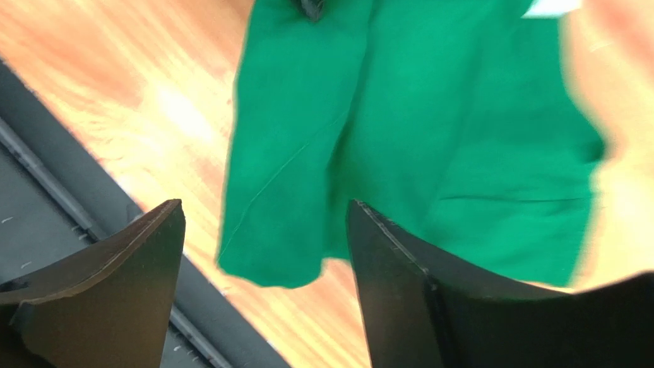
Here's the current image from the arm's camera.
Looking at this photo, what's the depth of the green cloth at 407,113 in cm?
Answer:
22.9 cm.
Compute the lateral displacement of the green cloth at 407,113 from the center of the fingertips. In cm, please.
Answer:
Right: 8.0 cm.
